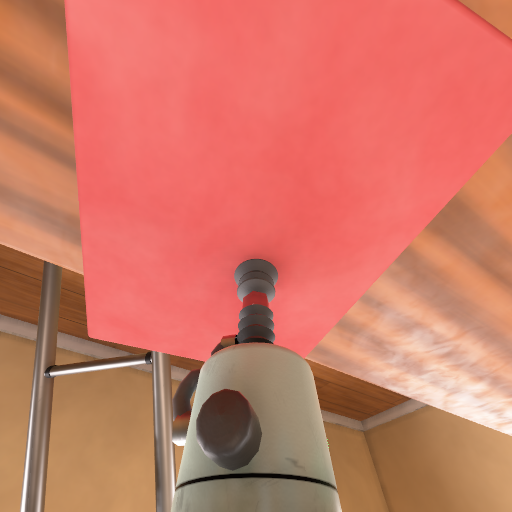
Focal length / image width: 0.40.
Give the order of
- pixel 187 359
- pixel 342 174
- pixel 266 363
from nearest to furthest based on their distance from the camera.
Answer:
pixel 266 363, pixel 342 174, pixel 187 359

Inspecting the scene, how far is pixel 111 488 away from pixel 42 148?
5.649 ft

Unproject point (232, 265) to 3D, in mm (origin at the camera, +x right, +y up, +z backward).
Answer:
(-13, -5, -120)

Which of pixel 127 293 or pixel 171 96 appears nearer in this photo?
pixel 171 96

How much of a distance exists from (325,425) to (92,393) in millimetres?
1964

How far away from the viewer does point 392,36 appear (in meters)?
0.069

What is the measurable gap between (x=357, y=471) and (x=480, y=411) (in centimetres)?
228.1

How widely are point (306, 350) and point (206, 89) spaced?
0.547 feet

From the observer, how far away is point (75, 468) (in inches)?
44.05

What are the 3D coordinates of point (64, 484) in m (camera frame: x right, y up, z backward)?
(-0.932, -1.112, -1.067)

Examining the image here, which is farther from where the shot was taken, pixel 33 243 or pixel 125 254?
pixel 33 243

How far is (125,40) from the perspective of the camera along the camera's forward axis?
7.0 centimetres

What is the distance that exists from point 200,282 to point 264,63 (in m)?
0.102

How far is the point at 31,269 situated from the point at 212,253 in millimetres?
1571

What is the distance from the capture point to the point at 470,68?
2.89 inches

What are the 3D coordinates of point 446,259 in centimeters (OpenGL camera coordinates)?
(17.2, -0.3, -19.8)

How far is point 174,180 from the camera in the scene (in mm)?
95

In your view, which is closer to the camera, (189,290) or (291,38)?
(291,38)

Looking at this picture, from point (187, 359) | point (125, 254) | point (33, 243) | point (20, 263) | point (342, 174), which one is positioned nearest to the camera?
point (342, 174)

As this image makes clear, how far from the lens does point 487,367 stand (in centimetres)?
30.0

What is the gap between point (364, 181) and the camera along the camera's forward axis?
0.310 feet

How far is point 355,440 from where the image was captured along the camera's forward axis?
2.131 m

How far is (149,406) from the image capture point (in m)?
1.462
